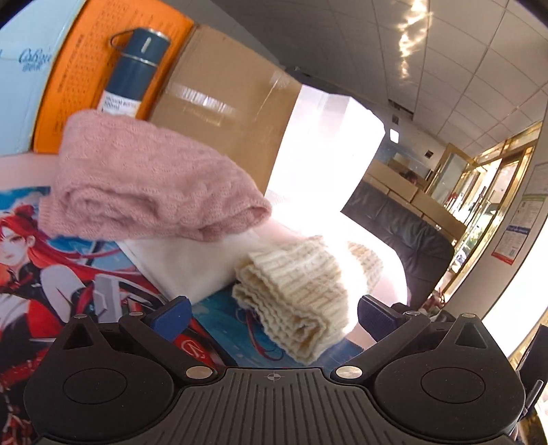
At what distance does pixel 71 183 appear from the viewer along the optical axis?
0.141m

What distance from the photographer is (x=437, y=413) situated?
40mm

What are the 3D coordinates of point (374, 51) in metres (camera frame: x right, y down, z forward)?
(1.300, -2.418, 2.516)

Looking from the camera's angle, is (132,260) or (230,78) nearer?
(132,260)

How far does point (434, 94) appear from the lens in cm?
258.4

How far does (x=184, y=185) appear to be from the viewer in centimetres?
22.2

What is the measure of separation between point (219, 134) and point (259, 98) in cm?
10.7

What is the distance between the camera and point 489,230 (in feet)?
5.878

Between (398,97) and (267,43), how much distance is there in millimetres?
2755

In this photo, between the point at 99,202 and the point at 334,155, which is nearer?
the point at 99,202

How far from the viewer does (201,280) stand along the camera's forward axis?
0.210m

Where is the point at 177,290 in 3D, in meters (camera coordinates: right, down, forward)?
(-0.079, 0.044, 0.194)

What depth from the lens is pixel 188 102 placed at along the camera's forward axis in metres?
0.379

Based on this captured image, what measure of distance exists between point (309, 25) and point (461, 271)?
369.4cm

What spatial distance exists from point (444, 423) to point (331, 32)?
3.903 metres

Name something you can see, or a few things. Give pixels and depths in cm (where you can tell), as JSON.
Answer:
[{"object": "brown cardboard box", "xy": [225, 102], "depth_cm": 42.1}, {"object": "anime-print mat", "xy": [51, 259]}, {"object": "white folded cloth", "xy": [185, 263], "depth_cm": 21.6}, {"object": "folded pink knit", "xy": [144, 185], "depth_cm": 18.4}, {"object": "folded cream ribbed knit", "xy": [294, 304]}]

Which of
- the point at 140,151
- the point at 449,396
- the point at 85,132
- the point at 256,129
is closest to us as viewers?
the point at 449,396

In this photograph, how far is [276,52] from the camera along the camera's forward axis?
4.396 meters
